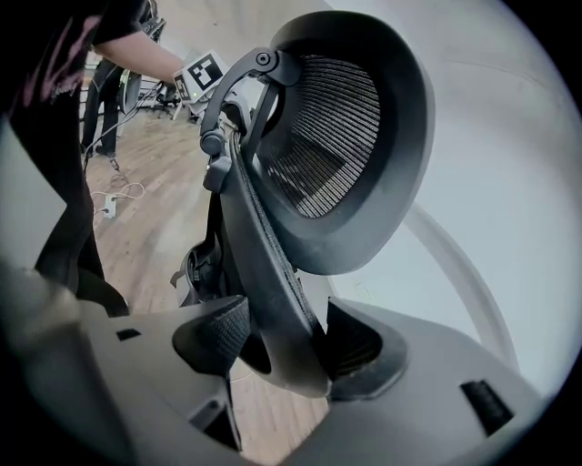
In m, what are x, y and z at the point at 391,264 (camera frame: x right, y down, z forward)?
(0.837, 0.280, 0.996)

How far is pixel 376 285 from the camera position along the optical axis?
40.42 inches

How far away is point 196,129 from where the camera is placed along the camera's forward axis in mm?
2519

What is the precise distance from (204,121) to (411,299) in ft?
4.74

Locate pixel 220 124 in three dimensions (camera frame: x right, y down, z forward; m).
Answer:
(-0.162, -0.243, 0.244)

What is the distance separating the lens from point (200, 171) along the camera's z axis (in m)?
1.75

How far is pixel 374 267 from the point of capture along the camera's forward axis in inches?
43.14

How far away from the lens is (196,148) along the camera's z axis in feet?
6.69

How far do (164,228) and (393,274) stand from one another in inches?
77.49

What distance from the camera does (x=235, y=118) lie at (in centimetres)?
25.3

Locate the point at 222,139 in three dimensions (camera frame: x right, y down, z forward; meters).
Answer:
(-0.150, -0.197, 0.245)

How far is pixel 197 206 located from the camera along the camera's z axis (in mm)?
1362

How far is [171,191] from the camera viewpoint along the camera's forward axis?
117.9 centimetres

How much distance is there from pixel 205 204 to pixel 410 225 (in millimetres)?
2136

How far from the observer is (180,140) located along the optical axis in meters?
1.80
